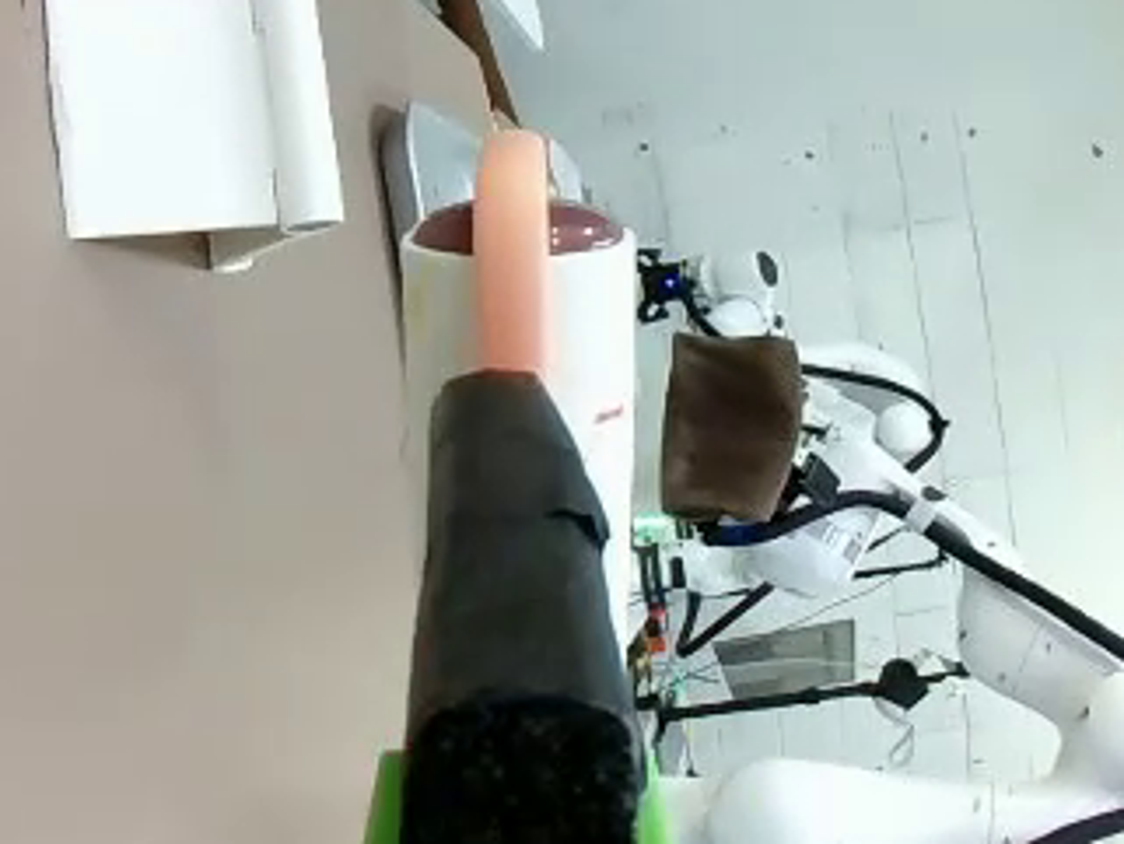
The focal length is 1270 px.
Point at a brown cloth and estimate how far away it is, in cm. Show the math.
Pixel: (737, 390)
Edges: (724, 515), (737, 340)
Span in pixels = sqrt((737 - 724)^2 + (515 - 340)^2) = 175 px
True span ≈ 15.3 cm
Distance = focal length * true span / span in pixels = 1270 * 15.3 / 175 = 111.0 cm
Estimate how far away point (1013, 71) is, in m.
3.591
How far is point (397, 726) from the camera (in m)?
0.757
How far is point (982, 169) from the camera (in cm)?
365.1
